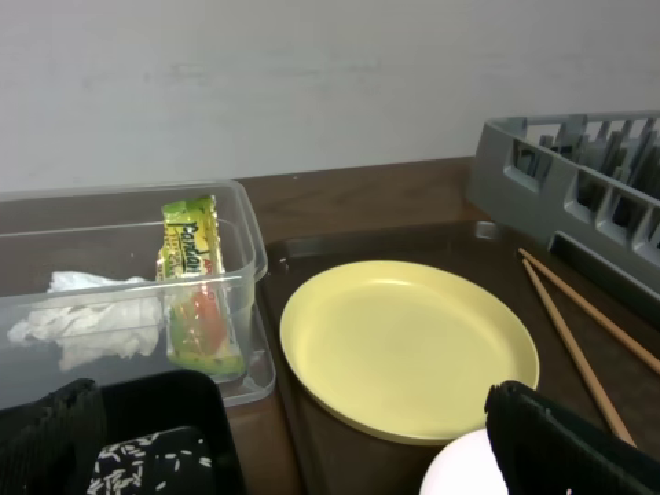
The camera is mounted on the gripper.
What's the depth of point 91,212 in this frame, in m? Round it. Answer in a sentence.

Relative to the camera, point 91,212 sits at a depth of 0.33 m.

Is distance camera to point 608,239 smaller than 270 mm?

No

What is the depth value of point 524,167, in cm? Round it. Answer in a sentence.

Point 524,167 lies at roughly 51 cm from the camera.

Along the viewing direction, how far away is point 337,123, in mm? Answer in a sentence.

Seen from the camera, point 337,123 lies at a depth of 622 mm.

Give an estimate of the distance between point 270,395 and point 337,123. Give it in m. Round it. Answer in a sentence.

As the crow flies, point 270,395 to point 337,123 is 0.43 m.

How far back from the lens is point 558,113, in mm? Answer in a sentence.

The estimated depth of point 558,113 from the camera is 752 mm.

